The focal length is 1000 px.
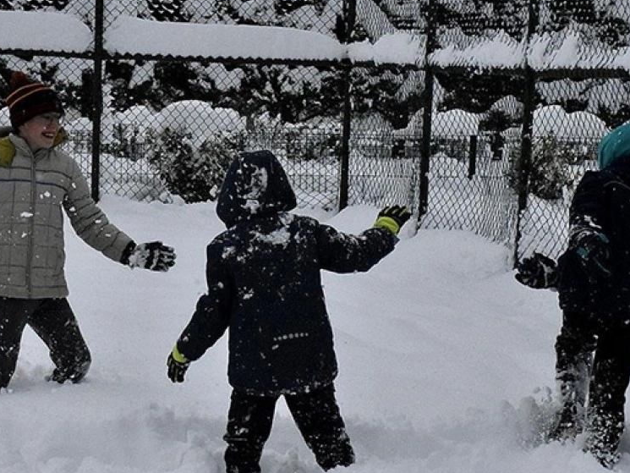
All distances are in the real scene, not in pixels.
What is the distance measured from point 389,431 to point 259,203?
122 centimetres

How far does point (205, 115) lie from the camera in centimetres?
1031

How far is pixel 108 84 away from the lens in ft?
36.9

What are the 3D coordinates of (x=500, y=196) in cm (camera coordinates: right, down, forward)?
(147, -32, 803)

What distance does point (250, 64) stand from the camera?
9.88 metres

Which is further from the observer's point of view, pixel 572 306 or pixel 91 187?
pixel 91 187

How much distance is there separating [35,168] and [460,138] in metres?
8.53

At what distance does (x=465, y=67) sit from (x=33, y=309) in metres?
4.50

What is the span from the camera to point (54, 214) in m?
4.43

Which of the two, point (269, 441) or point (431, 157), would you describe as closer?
point (269, 441)

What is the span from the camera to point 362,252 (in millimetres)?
3634

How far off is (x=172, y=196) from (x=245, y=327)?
6866 millimetres

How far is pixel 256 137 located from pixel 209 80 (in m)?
0.84

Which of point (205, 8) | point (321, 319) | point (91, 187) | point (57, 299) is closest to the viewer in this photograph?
point (321, 319)

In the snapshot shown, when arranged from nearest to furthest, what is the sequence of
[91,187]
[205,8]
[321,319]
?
[321,319] → [91,187] → [205,8]

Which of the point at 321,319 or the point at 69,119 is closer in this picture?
the point at 321,319

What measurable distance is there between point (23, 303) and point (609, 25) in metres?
4.33

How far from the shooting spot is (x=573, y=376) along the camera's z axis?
4130mm

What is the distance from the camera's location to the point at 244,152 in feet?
12.0

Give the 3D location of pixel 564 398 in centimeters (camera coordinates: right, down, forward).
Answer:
(102, 66, 414)

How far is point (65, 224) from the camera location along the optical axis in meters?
9.06

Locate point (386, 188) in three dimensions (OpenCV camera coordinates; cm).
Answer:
(68, -46, 962)

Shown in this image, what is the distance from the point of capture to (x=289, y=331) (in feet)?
11.6
